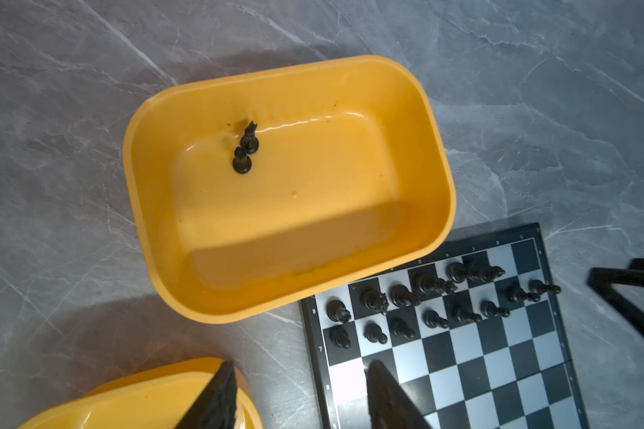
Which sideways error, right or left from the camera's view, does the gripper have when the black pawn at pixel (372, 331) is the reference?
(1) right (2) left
(2) left
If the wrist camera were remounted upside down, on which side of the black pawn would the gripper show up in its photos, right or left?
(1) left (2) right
(2) right
